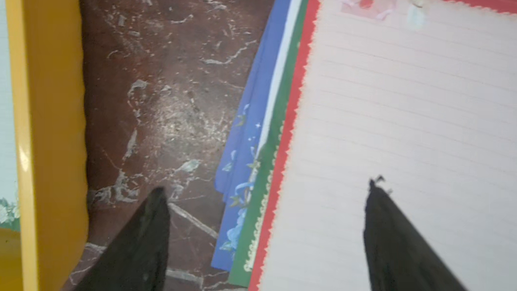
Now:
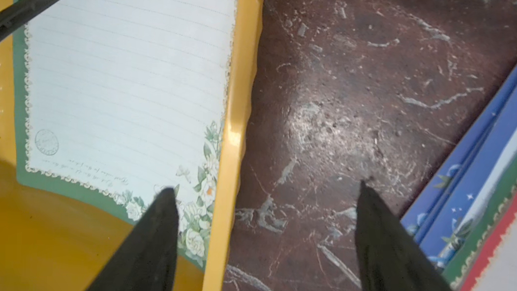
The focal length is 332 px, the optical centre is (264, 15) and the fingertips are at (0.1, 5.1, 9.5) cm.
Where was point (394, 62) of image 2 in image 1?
[193, 33]
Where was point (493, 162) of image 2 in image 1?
[267, 94]
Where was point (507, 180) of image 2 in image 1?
[280, 106]
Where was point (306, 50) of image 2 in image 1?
[127, 37]
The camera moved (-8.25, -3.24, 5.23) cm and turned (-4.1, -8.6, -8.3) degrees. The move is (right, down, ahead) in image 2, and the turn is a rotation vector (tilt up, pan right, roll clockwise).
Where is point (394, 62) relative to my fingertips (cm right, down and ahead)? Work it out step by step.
In image 1: (193, 33)
Lens distortion: small
With the camera's turn undone = (193, 33) rotated by (4.1, 8.6, 8.3) degrees = (244, 2)
Shift in x = 244 - 394 = -150 px
Pixels from centre = 244 - 264 = -20 px
Depth = (focal length * move right - pixels from centre * move ahead) / shift = (332 * (-8.25) - (-20) * 5.23) / (-150) = (-2739 - (-104.6)) / (-150) = -2634.4 / (-150) = 17.6 cm
Right of the camera: about 6.9 cm
Down from the camera: about 2.3 cm
Offset = (right, down, depth) - fingertips = (6.9, 2.3, 17.6) - (0.1, 5.1, 9.5) = (6.8, -2.8, 8.1) cm
Between the fingers? no
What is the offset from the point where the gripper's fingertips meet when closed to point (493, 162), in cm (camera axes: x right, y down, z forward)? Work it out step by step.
In image 1: (267, 94)
Lens distortion: small
With the camera's turn undone = (267, 94) rotated by (4.1, 8.6, 8.3) degrees = (307, 73)
Shift in x = 307 - 493 = -186 px
Pixels from centre = 307 - 264 = 43 px
Depth = (focal length * move right - pixels from centre * move ahead) / shift = (332 * (-8.25) - 43 * 5.23) / (-186) = (-2739 - 224.89) / (-186) = -2963.89 / (-186) = 15.9 cm
Right of the camera: about 11.0 cm
Down from the camera: about 6.5 cm
Offset = (right, down, depth) - fingertips = (11.0, 6.5, 15.9) - (0.1, 5.1, 9.5) = (10.9, 1.4, 6.4) cm
Between the fingers? no
